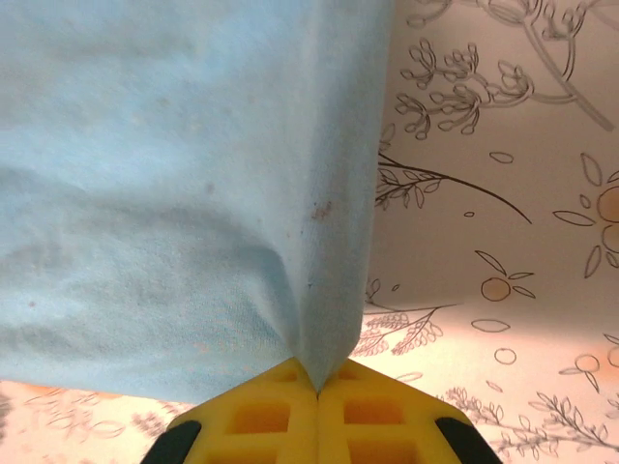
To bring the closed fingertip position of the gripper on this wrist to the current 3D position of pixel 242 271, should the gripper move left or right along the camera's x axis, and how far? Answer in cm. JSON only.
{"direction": "left", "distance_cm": 2.7}

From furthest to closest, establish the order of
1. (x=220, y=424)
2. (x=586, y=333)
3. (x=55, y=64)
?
(x=55, y=64) > (x=586, y=333) > (x=220, y=424)

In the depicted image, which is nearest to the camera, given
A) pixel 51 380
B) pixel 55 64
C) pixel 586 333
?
pixel 586 333

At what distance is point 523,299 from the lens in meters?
0.118

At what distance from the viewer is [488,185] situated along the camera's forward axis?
0.383 ft

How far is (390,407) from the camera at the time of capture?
7.1 cm

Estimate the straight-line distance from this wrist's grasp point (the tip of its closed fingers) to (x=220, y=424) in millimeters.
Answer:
35

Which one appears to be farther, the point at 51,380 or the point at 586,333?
the point at 51,380

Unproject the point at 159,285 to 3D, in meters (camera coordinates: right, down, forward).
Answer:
(-0.061, 0.021, 0.150)

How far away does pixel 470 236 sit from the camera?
120mm

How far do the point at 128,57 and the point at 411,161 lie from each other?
4.34 inches

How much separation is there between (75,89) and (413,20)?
5.03 inches

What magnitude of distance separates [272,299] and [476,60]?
0.101 metres

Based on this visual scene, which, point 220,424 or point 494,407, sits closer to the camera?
point 220,424

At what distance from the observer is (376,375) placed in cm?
7.9

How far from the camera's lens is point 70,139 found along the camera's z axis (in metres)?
0.149

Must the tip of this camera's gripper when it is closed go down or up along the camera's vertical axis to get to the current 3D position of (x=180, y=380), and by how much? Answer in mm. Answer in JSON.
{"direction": "down", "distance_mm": 25}

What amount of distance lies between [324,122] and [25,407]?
0.216 metres

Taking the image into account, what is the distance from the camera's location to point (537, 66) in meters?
0.109

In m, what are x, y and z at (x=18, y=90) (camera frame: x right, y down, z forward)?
(-0.119, -0.057, 0.151)

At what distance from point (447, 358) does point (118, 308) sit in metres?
0.130

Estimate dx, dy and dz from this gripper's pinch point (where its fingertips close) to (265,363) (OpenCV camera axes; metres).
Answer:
(-0.018, 0.013, 0.045)

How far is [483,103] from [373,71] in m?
0.035

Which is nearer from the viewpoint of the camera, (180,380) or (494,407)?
(494,407)

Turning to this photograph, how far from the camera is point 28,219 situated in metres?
0.159

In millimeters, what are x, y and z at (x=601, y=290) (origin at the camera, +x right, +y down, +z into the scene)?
(86, 18, 111)

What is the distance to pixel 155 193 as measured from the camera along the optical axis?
14.4 cm
